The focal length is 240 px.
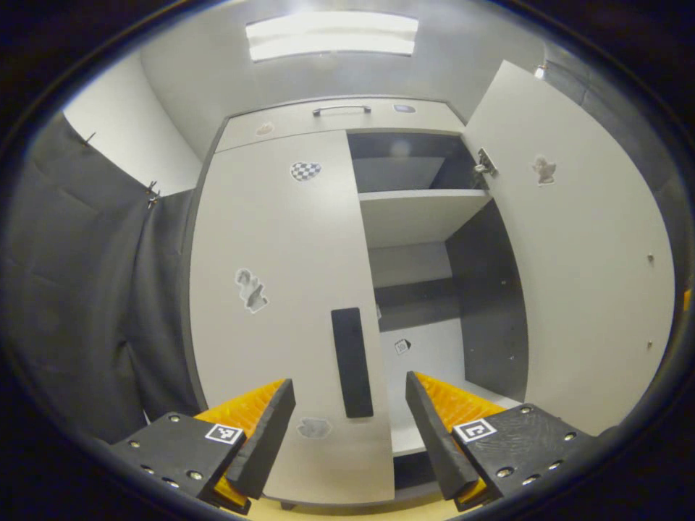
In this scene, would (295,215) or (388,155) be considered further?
(388,155)

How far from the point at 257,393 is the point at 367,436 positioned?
21.4 cm

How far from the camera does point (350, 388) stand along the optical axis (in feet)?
0.703

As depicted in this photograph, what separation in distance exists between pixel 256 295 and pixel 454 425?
0.267 m

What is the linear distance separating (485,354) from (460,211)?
1.250ft

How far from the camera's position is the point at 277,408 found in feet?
0.331

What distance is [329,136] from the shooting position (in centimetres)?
36.5

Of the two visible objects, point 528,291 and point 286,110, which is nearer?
point 528,291

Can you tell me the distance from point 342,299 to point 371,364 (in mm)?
96

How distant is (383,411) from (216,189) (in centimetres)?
45.5

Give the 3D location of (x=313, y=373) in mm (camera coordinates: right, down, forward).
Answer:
(-41, 155, 247)

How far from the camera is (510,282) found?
13.72 inches

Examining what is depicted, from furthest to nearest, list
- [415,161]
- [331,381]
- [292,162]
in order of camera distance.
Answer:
1. [415,161]
2. [292,162]
3. [331,381]

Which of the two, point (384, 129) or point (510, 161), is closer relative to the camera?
point (510, 161)

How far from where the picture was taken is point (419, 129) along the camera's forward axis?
0.376 meters

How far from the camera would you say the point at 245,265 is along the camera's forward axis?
290 millimetres

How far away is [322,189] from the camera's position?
324 mm

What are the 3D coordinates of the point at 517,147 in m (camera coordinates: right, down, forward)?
(0.261, -0.200, 0.243)

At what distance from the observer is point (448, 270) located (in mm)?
616

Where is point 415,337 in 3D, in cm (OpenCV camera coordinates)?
(18.4, 23.5, 57.1)

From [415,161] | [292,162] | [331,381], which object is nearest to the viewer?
[331,381]

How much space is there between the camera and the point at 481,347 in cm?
45.8

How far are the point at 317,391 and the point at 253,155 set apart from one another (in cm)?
43.7
